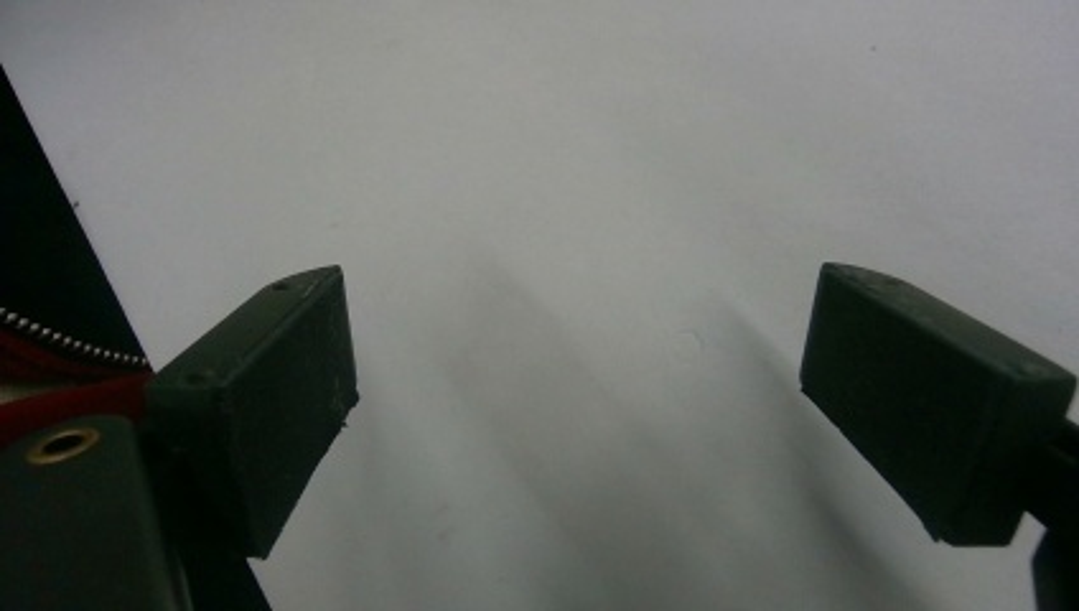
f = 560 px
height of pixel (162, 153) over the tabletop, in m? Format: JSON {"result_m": 0.000}
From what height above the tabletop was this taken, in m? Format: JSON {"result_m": 0.120}
